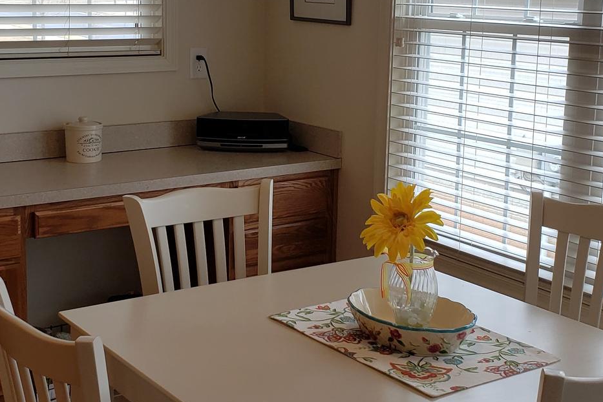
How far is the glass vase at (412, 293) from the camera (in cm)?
199.6
